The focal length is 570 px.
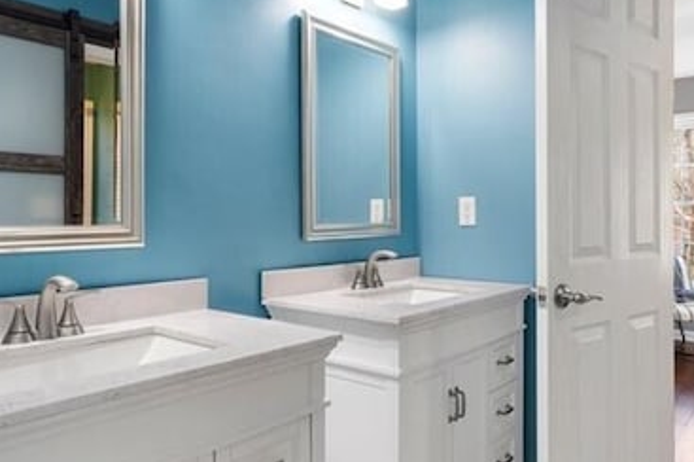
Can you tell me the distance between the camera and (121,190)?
1.57 meters

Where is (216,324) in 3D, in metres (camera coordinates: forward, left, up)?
(1.49, 0.33, -0.24)

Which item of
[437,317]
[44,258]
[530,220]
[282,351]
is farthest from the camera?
[530,220]

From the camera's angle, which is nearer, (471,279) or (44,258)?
(44,258)

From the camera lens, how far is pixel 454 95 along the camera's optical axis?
8.14 ft

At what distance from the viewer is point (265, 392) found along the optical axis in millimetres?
1220

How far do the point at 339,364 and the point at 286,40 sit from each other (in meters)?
1.12

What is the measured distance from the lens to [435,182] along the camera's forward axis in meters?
2.55

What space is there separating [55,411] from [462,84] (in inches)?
80.0

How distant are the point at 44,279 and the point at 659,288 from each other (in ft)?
5.87

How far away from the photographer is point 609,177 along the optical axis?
1.63 metres

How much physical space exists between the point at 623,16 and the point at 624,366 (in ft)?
3.50

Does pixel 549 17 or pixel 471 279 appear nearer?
pixel 549 17

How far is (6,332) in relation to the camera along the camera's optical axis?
4.39 feet

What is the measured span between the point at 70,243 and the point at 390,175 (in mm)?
1345

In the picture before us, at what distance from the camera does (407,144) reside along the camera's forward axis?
8.39 ft

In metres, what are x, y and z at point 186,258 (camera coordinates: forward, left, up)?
(1.73, 0.47, -0.08)

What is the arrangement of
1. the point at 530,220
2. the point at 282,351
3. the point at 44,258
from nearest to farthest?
the point at 282,351 → the point at 44,258 → the point at 530,220

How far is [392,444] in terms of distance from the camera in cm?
166

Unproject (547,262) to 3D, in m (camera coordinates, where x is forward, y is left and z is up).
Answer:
(1.48, -0.53, -0.08)

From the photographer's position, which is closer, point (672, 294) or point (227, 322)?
point (227, 322)

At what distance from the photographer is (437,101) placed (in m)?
2.54

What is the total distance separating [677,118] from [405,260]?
3793 mm
